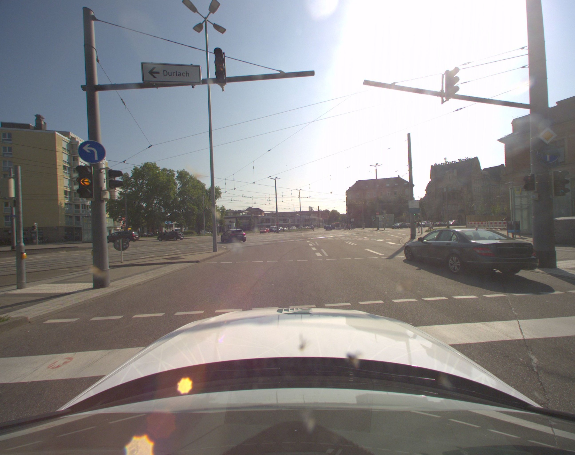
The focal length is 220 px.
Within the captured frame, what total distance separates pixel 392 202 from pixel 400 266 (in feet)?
247

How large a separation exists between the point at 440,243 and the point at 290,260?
5801 millimetres

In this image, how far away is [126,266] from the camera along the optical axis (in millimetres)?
9253

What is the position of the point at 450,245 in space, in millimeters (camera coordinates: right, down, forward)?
(5140, 616, 6945)

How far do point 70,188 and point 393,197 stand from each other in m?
90.5

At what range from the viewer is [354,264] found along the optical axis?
28.6ft

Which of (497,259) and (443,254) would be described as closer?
(497,259)

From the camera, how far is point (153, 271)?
7.82 meters

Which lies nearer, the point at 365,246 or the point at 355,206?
the point at 365,246

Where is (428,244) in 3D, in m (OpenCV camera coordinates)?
(5.12, 0.65, 8.03)

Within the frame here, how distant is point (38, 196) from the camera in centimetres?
4384

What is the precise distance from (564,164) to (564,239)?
18.1 m

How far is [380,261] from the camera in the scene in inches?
363

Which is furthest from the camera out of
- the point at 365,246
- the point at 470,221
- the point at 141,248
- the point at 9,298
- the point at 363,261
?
the point at 470,221

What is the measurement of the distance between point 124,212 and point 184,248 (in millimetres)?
43839

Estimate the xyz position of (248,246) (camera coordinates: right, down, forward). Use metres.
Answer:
(-3.41, 1.59, 17.11)

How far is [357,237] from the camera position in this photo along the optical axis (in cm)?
2487

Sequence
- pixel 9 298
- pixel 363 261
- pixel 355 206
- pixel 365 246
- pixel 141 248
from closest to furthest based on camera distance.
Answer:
pixel 9 298, pixel 363 261, pixel 365 246, pixel 141 248, pixel 355 206

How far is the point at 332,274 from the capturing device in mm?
6899

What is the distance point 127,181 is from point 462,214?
109277 mm

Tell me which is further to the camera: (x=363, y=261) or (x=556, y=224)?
(x=556, y=224)

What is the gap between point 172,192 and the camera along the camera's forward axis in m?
55.1

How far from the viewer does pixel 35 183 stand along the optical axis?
4378cm
